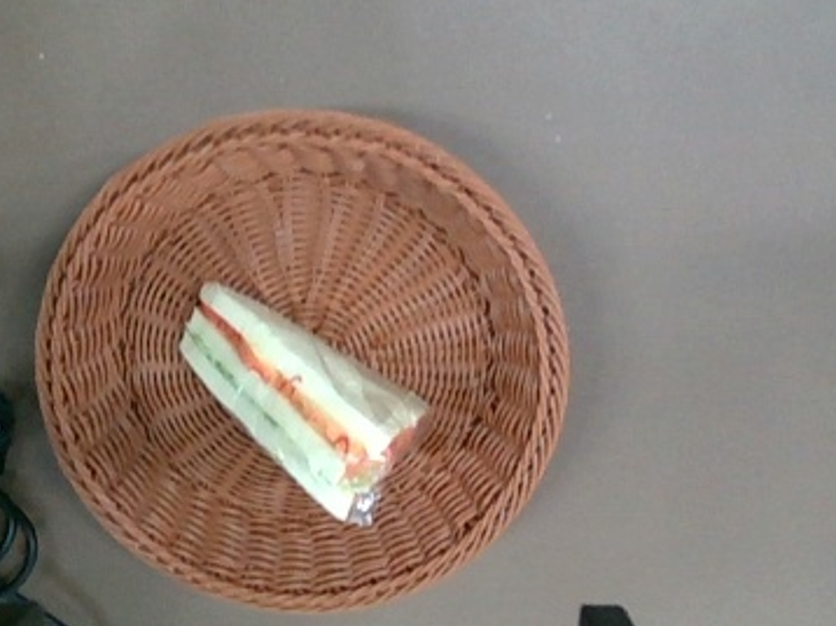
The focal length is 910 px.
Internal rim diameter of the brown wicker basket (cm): 27.5
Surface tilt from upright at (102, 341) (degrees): 31
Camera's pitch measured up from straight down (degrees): 16
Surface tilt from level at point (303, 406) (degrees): 42
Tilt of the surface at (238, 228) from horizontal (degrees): 5
